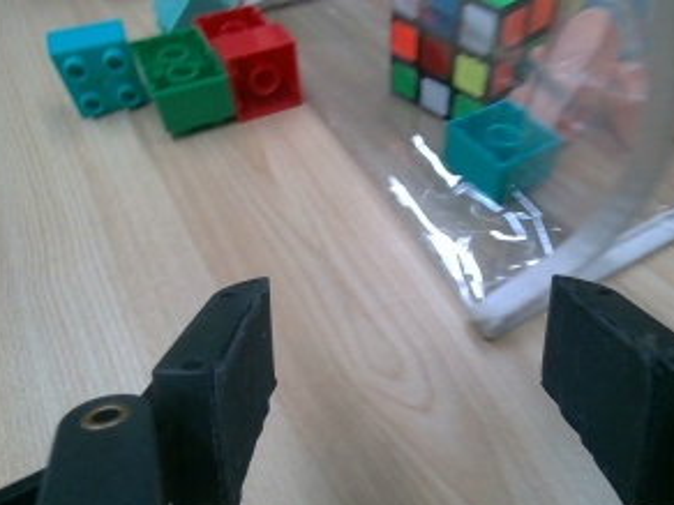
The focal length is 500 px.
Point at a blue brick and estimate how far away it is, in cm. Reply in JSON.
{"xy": [91, 51], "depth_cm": 21.1}
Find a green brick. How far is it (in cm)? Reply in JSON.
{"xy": [185, 74], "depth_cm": 21.9}
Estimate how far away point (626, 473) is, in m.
0.073
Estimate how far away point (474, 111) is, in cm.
21.3
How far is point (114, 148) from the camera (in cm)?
21.9
